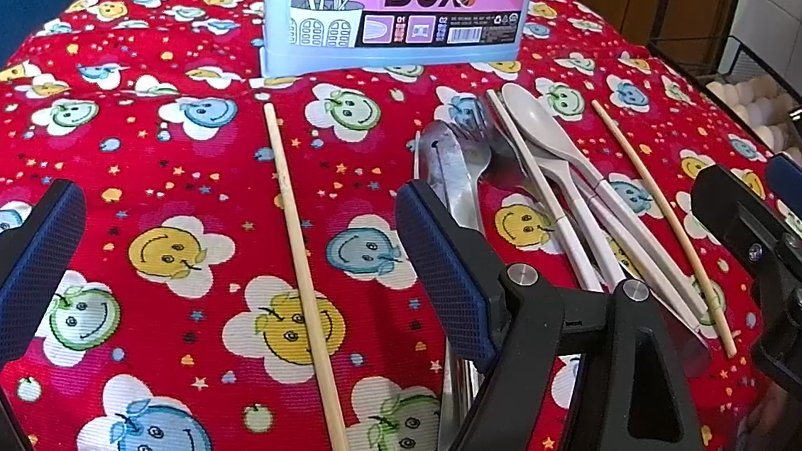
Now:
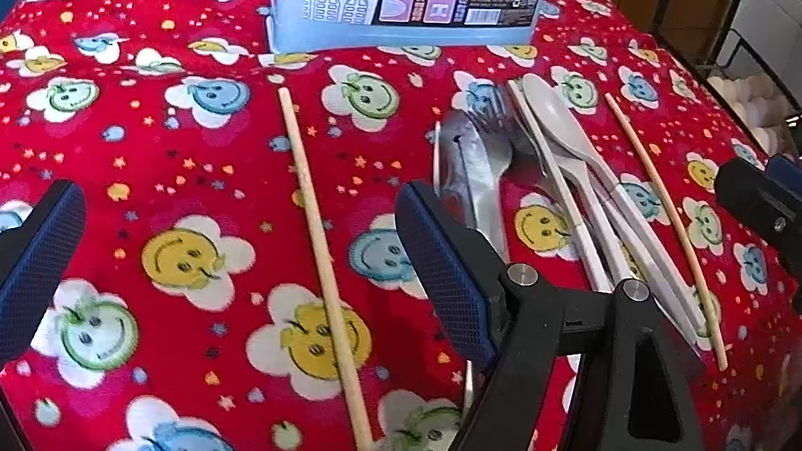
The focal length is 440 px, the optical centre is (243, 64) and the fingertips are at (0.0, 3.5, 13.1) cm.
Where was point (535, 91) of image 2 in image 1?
[516, 101]
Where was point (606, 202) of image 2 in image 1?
[591, 198]
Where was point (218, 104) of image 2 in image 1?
[207, 118]
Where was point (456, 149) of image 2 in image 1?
[433, 154]
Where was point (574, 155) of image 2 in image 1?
[556, 155]
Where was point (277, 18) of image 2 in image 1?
[267, 45]
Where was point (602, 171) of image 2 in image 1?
[587, 170]
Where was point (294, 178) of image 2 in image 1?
[276, 183]
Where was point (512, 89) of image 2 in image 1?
[492, 99]
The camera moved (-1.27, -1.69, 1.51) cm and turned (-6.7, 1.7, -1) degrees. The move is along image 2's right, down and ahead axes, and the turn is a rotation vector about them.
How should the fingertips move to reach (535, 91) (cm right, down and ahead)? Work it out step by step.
In image 1: (516, 101)
Lens distortion: too large to triangulate
Depth by eye ≈ 19.3 cm
Right of the camera ≈ 15.3 cm
Down from the camera ≈ 1.4 cm
Offset = (right, down, depth) − fingertips = (15.3, 1.4, 19.3) − (0.0, 3.5, 13.1) = (15.3, -2.1, 6.2) cm
If I closed now, would that point be between the fingertips? no
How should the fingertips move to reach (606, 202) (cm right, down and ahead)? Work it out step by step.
In image 1: (591, 198)
Lens distortion: too large to triangulate
Depth by eye ≈ 14.3 cm
Right of the camera ≈ 16.7 cm
Down from the camera ≈ 6.3 cm
Offset = (right, down, depth) − fingertips = (16.7, 6.3, 14.3) − (0.0, 3.5, 13.1) = (16.7, 2.8, 1.2) cm
If I closed now, would that point be between the fingertips? no
